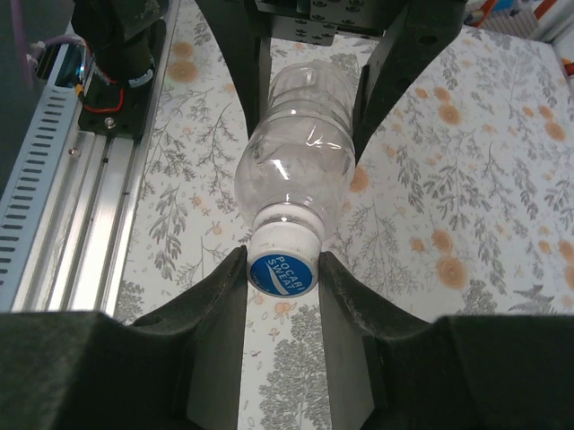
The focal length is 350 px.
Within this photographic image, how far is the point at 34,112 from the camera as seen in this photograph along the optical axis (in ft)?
1.32

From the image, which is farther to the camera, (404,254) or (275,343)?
(404,254)

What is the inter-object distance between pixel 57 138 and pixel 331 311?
1.363ft

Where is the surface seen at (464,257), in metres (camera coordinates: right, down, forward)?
(0.225, 0.057, 0.451)

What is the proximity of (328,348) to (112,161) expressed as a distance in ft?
1.22

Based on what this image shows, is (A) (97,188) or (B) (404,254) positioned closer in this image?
(A) (97,188)

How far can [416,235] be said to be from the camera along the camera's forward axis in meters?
0.45

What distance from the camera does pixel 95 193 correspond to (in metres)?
0.38

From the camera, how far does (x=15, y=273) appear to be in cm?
33.3

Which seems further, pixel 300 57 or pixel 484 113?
pixel 484 113

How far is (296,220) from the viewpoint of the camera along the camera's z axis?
0.482ft

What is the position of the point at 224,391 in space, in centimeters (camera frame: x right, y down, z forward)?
(-1.7, 4.7, 9.2)

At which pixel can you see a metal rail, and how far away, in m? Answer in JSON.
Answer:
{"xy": [63, 206], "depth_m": 0.368}

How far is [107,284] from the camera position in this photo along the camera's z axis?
1.140ft

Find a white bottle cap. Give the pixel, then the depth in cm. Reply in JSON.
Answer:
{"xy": [284, 263], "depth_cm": 13.6}

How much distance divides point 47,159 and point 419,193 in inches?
17.80

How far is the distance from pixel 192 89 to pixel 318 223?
38.1 cm

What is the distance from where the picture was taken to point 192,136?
0.44 m

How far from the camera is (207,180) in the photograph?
416mm
